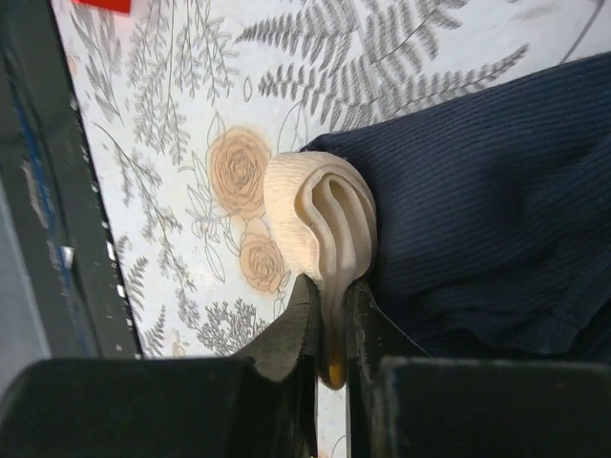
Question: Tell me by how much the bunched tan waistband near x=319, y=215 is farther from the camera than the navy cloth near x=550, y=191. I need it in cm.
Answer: about 2.5 cm

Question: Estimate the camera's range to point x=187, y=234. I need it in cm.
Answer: about 21.6 cm

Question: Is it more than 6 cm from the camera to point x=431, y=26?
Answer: yep

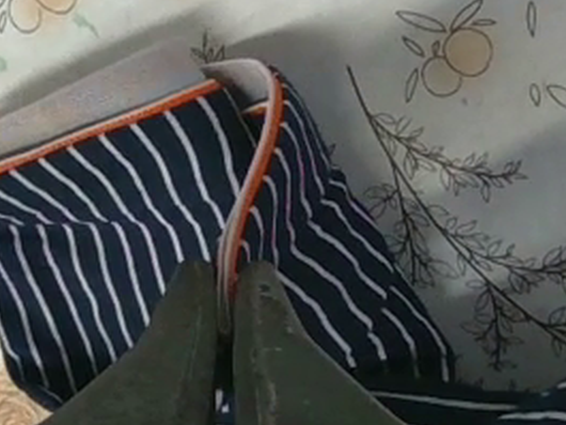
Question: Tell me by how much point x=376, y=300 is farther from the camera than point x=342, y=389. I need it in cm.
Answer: about 11.4 cm

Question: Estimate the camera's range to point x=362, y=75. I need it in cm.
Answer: about 19.8 cm

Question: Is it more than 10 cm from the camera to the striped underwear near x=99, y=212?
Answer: yep

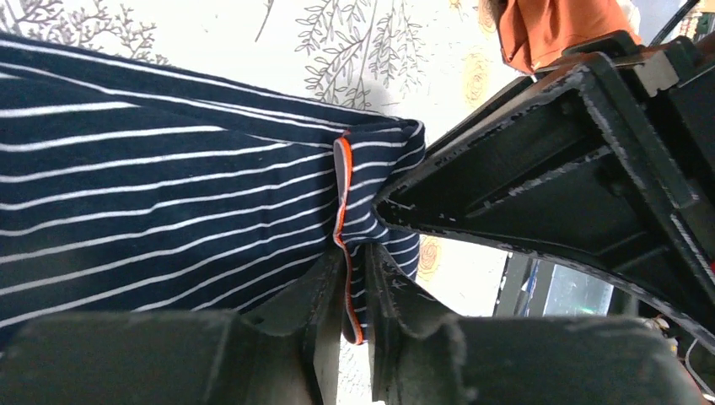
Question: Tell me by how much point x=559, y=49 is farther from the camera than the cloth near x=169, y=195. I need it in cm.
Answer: about 15.4 cm

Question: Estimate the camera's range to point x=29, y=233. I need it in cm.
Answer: about 8.1 cm

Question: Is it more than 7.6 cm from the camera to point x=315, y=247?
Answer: yep

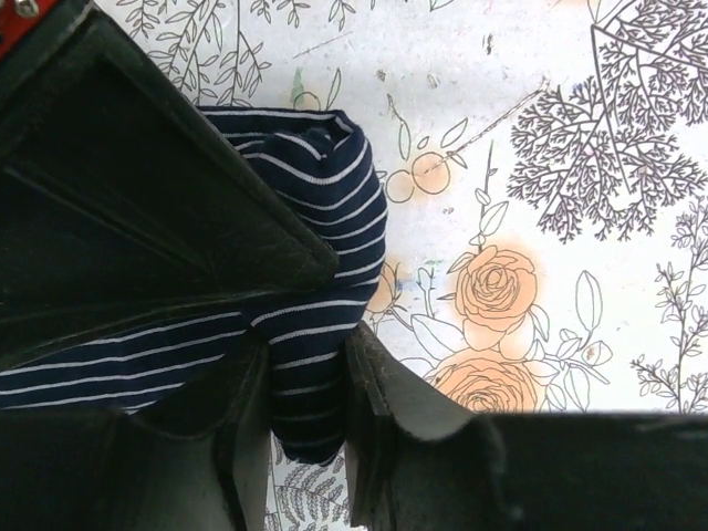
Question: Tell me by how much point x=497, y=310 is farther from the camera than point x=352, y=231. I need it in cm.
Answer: about 3.5 cm

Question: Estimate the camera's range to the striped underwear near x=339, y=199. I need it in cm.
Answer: about 11.7 cm

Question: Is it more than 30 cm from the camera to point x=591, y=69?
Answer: nope

